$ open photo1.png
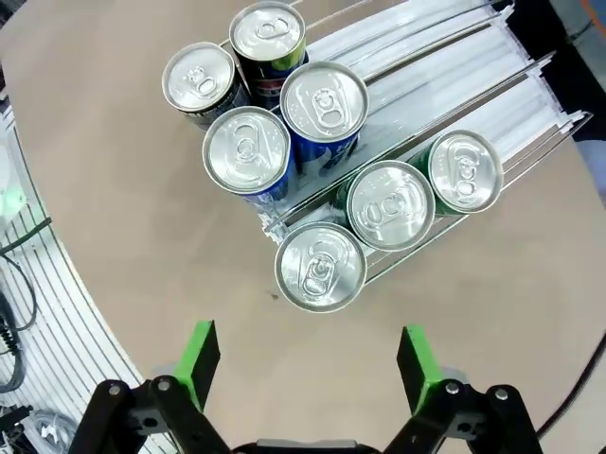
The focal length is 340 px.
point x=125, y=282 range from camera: 33.8 cm
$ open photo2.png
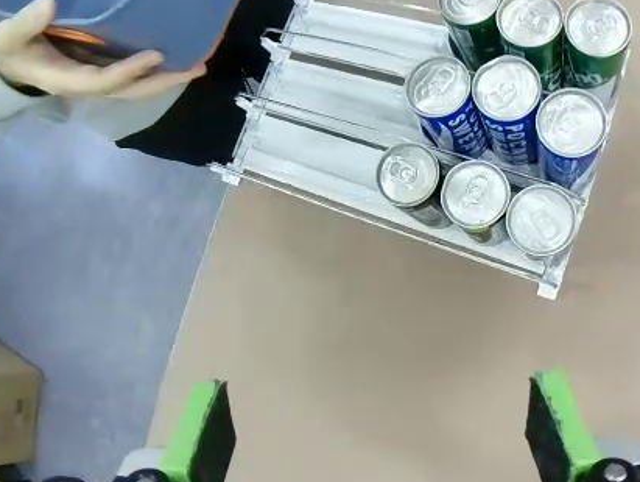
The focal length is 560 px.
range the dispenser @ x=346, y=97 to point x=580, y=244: 28.4 cm
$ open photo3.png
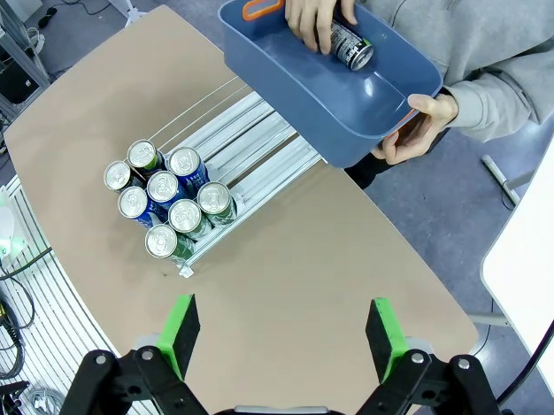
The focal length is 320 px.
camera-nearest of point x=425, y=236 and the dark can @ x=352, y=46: The dark can @ x=352, y=46
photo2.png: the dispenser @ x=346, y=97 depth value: 58.4 cm
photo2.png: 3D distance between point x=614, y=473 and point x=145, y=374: 178.6 cm
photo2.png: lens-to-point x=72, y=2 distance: 44.2 cm
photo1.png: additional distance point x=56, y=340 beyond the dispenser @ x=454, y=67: 15.9 cm
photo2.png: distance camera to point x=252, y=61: 70.8 cm
